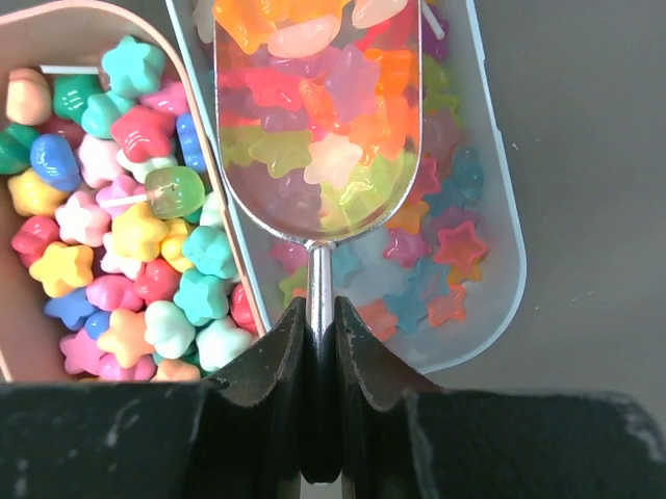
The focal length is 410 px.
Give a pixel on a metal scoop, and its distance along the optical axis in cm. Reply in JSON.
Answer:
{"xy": [318, 272], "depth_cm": 10.7}

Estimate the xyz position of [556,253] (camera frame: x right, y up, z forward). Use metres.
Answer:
(0.108, 0.000, 0.196)

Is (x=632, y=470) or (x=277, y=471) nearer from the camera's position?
(x=632, y=470)

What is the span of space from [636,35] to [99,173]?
9.57 inches

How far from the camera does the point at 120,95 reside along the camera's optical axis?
0.514ft

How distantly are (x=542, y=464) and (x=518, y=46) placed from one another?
0.20 metres

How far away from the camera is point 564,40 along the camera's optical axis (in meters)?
0.18

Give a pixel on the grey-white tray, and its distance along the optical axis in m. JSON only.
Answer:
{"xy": [504, 218], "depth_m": 0.157}

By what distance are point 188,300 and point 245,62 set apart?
0.323 feet

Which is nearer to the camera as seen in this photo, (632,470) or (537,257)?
(632,470)

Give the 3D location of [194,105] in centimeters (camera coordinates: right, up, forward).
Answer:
(-4.8, 5.1, 14.1)

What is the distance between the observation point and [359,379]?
0.08m

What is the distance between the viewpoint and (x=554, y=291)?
19.9cm

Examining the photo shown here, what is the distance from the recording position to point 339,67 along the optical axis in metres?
0.10

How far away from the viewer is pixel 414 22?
102 millimetres

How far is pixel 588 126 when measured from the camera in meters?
0.19

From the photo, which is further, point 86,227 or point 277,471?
point 86,227

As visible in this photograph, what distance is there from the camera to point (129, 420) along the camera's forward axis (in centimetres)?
3.2

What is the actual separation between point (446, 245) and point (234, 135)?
0.362 ft
